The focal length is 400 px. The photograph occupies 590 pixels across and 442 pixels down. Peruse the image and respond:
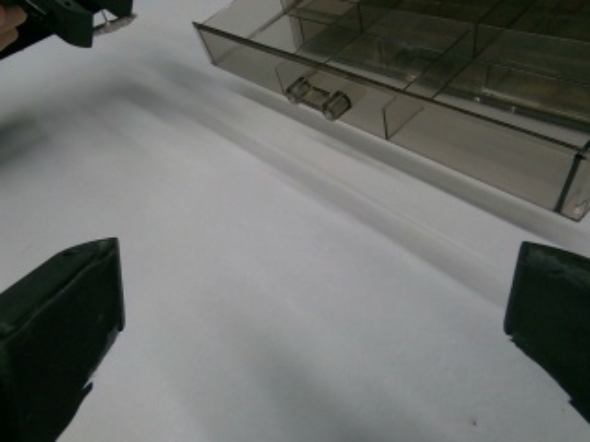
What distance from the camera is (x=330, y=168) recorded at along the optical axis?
0.721ft

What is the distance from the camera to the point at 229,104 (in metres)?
0.29

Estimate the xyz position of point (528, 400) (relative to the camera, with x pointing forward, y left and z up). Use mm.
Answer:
(131, -74, -57)

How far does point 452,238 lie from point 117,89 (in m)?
0.31

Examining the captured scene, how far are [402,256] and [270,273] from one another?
0.194 feet

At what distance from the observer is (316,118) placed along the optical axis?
0.25 meters

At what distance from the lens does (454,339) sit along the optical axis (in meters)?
0.15

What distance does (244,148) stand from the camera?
0.818 feet

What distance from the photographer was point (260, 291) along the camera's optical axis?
0.18 metres

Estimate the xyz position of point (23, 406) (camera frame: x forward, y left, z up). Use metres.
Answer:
(0.053, 0.038, -0.026)

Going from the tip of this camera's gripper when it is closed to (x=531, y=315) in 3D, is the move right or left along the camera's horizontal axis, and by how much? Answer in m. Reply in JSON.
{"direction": "right", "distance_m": 0.046}

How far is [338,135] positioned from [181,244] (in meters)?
0.11

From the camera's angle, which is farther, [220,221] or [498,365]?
[220,221]

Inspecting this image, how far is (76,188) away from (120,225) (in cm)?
6.4

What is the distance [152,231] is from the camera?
8.66 inches

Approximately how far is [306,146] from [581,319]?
0.18 m

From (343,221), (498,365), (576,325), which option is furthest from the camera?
(343,221)

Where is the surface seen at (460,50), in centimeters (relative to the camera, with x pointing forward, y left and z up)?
(21.9, -8.8, 9.1)

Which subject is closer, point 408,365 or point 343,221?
point 408,365

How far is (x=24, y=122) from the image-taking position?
1.155 feet

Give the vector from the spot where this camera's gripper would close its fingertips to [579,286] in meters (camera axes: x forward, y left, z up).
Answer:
(-0.039, -0.048, -0.003)

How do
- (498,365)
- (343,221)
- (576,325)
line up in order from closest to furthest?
1. (576,325)
2. (498,365)
3. (343,221)

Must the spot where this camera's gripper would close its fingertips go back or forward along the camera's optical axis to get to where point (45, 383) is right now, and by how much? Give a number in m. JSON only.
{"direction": "back", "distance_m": 0.055}

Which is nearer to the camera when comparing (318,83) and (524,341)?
(524,341)

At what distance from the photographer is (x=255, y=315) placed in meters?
0.17

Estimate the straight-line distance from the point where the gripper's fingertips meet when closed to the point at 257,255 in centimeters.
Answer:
8.3

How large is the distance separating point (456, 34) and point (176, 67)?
235 mm
